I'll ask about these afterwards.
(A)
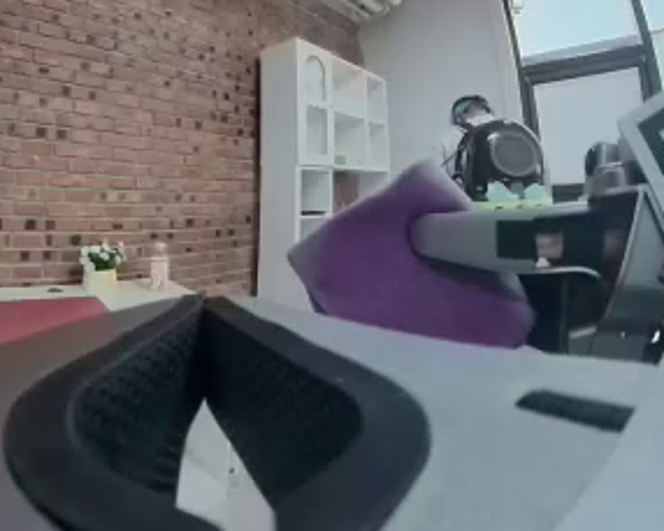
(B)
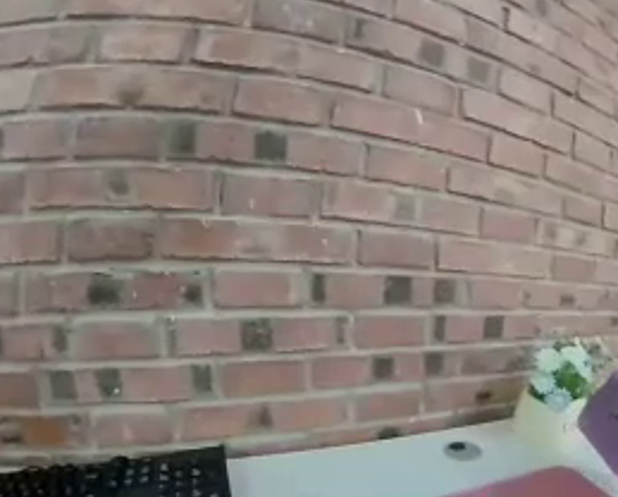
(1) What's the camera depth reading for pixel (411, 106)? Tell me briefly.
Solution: The picture puts pixel (411, 106) at a depth of 504 mm.
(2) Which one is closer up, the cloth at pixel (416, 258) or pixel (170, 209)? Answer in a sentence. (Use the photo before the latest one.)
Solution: In the depth comparison of the cloth at pixel (416, 258) and pixel (170, 209), the closer one is the cloth at pixel (416, 258).
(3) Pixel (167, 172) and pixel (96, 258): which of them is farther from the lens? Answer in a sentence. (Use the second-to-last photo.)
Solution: Of pixel (167, 172) and pixel (96, 258), the camera is farther from pixel (167, 172).
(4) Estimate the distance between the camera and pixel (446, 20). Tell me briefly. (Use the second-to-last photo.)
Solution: The camera depth at pixel (446, 20) is 2305 mm.
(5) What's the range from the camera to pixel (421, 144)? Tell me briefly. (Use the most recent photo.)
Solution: The camera is separated from pixel (421, 144) by 508 mm.
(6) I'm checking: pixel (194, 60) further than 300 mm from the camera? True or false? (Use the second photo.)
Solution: True.
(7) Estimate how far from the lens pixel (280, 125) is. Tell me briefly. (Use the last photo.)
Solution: Pixel (280, 125) appears at a camera distance of 486 mm.
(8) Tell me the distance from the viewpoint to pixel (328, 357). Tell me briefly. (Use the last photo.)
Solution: The camera's distance to pixel (328, 357) comes out to 502 mm.
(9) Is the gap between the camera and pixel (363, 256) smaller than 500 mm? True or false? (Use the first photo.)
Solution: True.
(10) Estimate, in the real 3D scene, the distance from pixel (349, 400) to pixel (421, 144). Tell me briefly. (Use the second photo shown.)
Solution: From pixel (349, 400) to pixel (421, 144) it is 384 mm.
